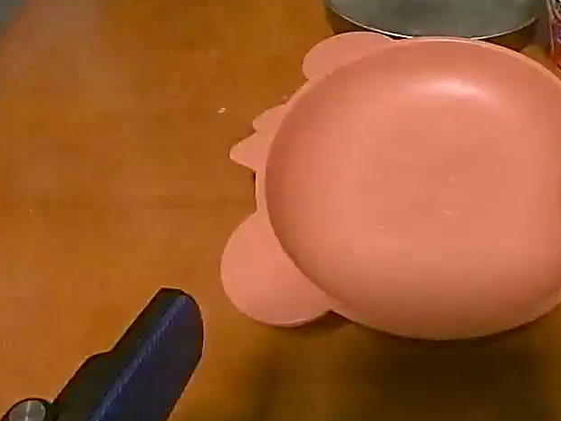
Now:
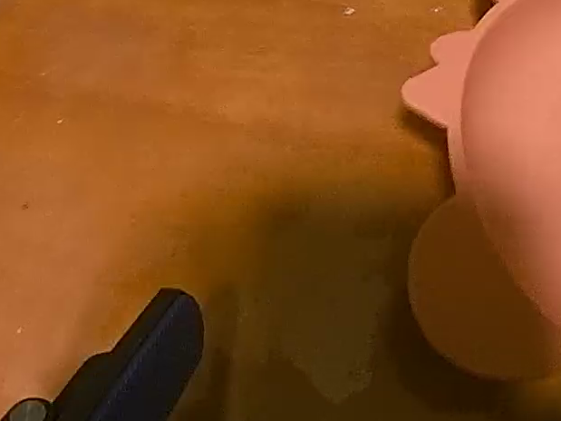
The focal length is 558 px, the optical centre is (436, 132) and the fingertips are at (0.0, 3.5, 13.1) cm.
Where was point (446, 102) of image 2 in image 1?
[254, 162]
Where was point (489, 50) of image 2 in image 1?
[292, 122]
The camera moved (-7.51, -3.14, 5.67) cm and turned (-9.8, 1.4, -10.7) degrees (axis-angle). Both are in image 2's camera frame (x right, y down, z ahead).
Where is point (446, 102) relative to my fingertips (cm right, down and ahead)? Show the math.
Match in image 1: (254, 162)
Lens distortion: small
Without the rotation = (254, 162) rotated by (9.8, -1.4, 10.7) degrees = (243, 30)
Parallax in x = 243 - 446 = -203 px
Pixels from centre = 243 - 436 = -193 px
Depth = (focal length · move right - pixels from centre · move ahead) / parallax = (558 · (-7.51) - (-193) · 5.67) / (-203) = (-4190.58 - (-1094.31)) / (-203) = -3096.27 / (-203) = 15.3 cm
Right of the camera = (x - centre x) · depth / focal length = (446 - 436) · 15.3 / 558 = 0.3 cm
Down from the camera = (y - centre y) · depth / focal length = (102 - 132) · 15.3 / 558 = -0.8 cm
Offset = (right, down, depth) - fingertips = (0.3, -0.8, 15.3) - (0.0, 3.5, 13.1) = (0.3, -4.3, 2.2) cm
If I closed now, would that point be between the fingertips? no
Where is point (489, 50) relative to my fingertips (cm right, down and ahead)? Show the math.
Match in image 1: (292, 122)
Lens distortion: small
Without the rotation = (292, 122) rotated by (9.8, -1.4, 10.7) degrees = (288, -3)
Parallax in x = 288 - 489 = -201 px
Pixels from centre = 288 - 436 = -148 px
Depth = (focal length · move right - pixels from centre · move ahead) / parallax = (558 · (-7.51) - (-148) · 5.67) / (-201) = (-4190.58 - (-839.16)) / (-201) = -3351.42 / (-201) = 16.7 cm
Right of the camera = (x - centre x) · depth / focal length = (489 - 436) · 16.7 / 558 = 1.6 cm
Down from the camera = (y - centre y) · depth / focal length = (50 - 132) · 16.7 / 558 = -2.5 cm
Offset = (right, down, depth) - fingertips = (1.6, -2.5, 16.7) - (0.0, 3.5, 13.1) = (1.6, -6.0, 3.6) cm
If I closed now, would that point be between the fingertips? no
